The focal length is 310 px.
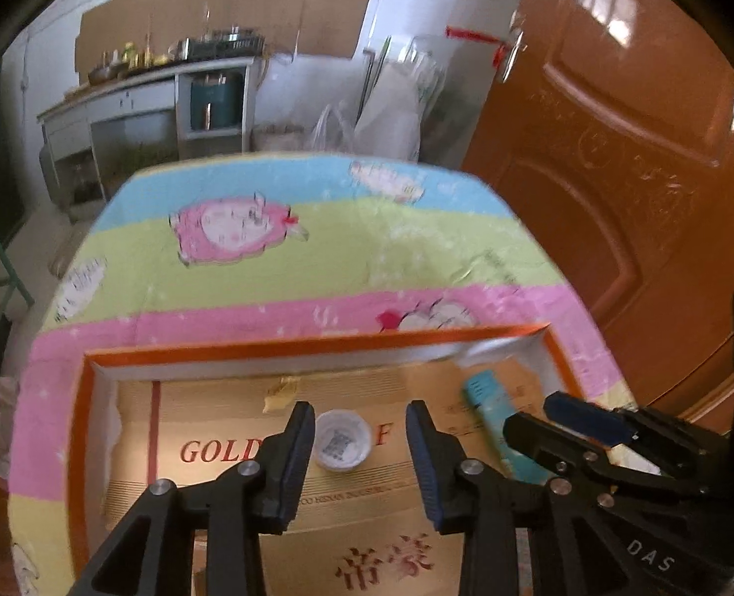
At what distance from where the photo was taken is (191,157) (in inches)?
48.66

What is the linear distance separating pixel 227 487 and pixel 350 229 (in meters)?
0.24

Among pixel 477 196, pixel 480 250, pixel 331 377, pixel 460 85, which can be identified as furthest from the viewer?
pixel 460 85

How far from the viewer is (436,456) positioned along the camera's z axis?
8.0 cm

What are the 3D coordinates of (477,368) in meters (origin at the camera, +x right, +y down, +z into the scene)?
(0.074, 0.046, 0.189)

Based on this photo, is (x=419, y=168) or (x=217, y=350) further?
(x=419, y=168)

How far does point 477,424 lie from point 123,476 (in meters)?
0.21

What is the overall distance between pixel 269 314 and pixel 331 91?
1770 mm

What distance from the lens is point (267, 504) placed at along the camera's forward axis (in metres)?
0.06

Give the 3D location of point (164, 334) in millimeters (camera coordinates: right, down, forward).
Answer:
(-132, 20, 165)

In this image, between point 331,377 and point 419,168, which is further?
point 419,168

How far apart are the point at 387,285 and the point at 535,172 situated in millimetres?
609

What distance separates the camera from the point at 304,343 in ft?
0.48

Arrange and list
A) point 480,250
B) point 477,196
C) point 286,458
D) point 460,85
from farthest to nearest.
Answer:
point 460,85 > point 477,196 > point 480,250 > point 286,458

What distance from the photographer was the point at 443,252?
280 millimetres

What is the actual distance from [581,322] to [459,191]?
24.0cm

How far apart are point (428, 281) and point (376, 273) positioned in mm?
43

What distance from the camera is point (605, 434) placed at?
0.367 ft

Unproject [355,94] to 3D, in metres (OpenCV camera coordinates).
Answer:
(-0.060, -1.212, 1.504)

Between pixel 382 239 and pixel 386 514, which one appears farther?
pixel 382 239

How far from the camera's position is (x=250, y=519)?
0.06m

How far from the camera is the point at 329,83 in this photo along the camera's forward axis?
142.7 centimetres

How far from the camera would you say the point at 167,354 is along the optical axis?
127 millimetres
